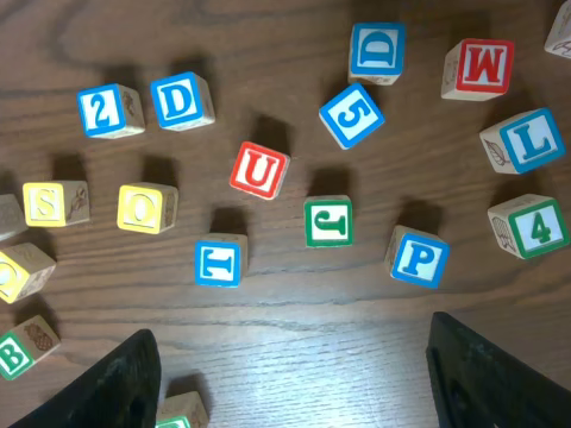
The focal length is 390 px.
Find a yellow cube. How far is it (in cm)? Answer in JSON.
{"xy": [19, 269], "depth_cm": 27.3}
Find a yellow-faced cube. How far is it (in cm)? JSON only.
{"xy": [146, 214], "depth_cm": 25.8}
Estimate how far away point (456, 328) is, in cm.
8.2
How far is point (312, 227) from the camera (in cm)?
24.7
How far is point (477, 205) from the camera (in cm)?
26.3
